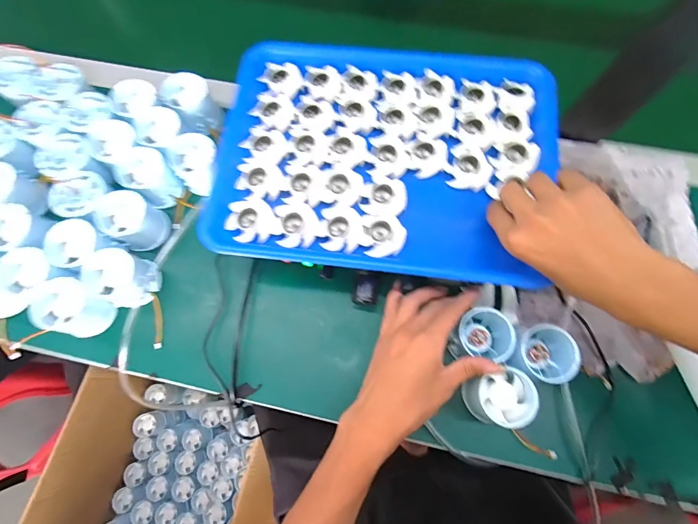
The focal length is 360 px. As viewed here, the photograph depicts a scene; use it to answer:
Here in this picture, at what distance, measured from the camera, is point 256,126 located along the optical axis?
38.8cm

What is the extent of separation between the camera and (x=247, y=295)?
15.89 inches

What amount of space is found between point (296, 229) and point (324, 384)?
172 millimetres

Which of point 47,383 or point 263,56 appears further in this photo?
point 47,383

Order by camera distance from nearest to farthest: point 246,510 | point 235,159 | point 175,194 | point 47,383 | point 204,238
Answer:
point 204,238
point 235,159
point 175,194
point 246,510
point 47,383

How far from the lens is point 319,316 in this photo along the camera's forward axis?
0.41 metres

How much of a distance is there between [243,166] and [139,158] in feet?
0.48

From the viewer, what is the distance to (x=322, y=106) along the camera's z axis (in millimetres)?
390

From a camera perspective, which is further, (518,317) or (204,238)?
(518,317)

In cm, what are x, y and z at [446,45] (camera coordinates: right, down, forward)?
(17.3, -38.4, 64.1)

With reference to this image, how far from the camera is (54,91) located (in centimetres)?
43.8

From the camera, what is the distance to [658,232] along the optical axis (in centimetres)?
41.5

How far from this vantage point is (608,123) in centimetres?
40.7

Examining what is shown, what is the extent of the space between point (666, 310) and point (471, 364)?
5.72 inches

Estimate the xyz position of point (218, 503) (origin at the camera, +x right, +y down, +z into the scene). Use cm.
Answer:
(-28.8, 53.5, 80.5)

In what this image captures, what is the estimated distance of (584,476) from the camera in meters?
0.35

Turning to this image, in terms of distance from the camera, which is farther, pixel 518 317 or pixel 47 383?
pixel 47 383

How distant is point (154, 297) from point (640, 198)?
0.57m

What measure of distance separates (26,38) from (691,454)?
1.29m

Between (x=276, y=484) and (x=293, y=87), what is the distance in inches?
20.47

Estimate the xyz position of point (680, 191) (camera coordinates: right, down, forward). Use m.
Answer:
(0.388, -0.082, 0.422)

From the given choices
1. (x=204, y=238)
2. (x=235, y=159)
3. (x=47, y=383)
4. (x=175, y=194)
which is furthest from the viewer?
(x=47, y=383)

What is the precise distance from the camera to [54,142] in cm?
42.1
